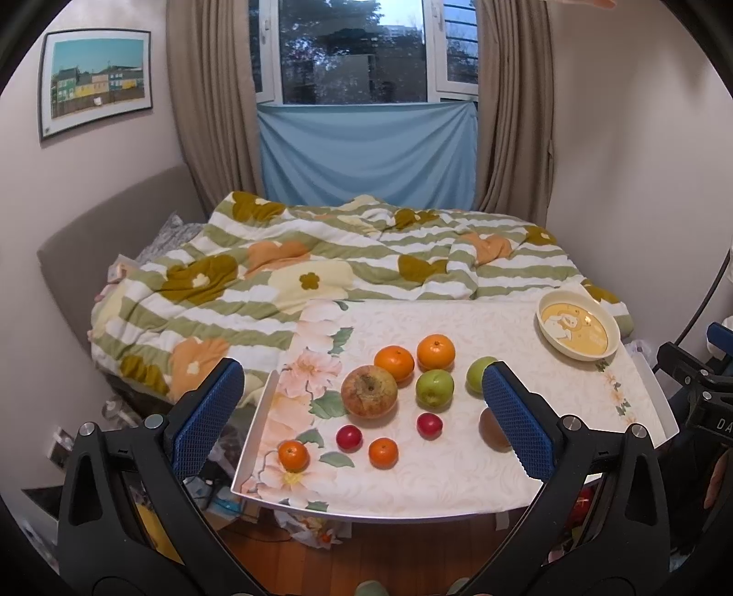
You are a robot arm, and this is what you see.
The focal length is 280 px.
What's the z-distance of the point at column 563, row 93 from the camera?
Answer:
Looks like 95.6 centimetres.
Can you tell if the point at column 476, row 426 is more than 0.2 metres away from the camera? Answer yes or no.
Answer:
yes
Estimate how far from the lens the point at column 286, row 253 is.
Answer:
Depth: 102.6 centimetres.
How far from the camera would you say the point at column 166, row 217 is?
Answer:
119.6 centimetres, roughly.
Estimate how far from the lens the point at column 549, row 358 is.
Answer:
About 40.4 centimetres from the camera.
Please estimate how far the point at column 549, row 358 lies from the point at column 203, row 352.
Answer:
Close to 83.8 centimetres.
